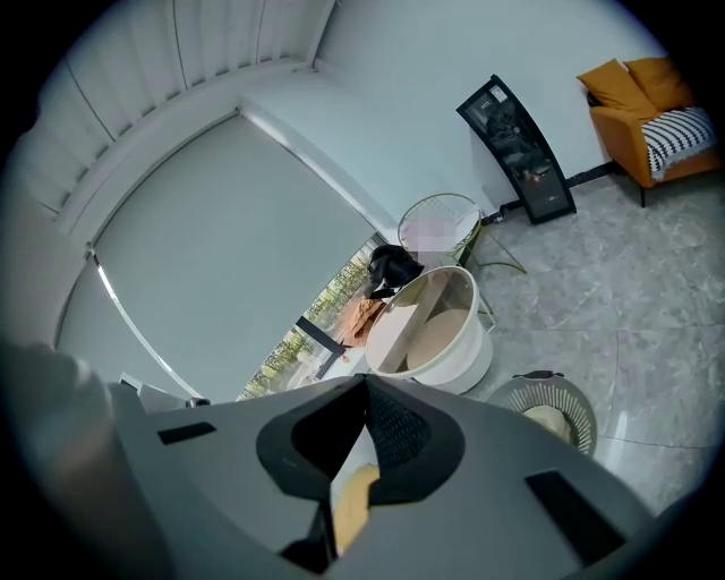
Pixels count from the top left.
Looking through the camera, the surface at 441,202 is about 1.069 metres away.
The surface at 288,206 lies at roughly 1.076 metres from the camera.
From the viewpoint of this photo, the surface at 352,228 is 1.260 metres away.
